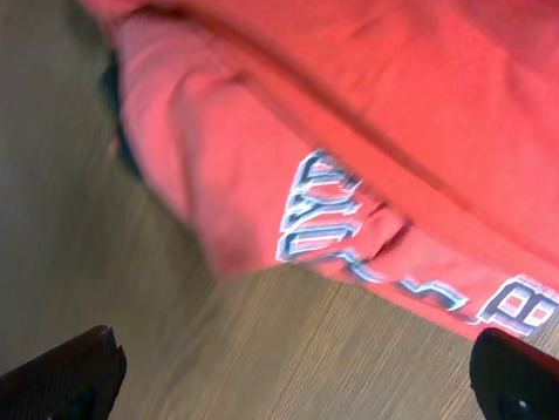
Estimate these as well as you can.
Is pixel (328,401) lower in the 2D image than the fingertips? yes
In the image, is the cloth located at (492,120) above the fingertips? yes
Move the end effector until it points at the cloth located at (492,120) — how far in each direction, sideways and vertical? 11.4 centimetres right, then 2.6 centimetres up
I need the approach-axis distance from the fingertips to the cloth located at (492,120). 15.0 centimetres
